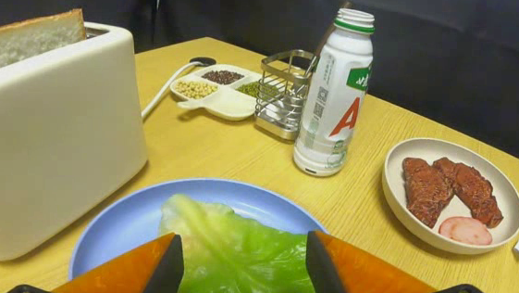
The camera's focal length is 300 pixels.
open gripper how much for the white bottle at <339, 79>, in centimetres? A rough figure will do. It's about 6 cm across.
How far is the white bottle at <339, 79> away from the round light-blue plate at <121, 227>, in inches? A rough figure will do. Straight line: 11 in.
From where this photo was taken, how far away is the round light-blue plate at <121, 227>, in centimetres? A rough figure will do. Looks like 25 cm.
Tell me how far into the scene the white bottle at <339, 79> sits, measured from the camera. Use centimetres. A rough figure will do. The depth is 29 cm.
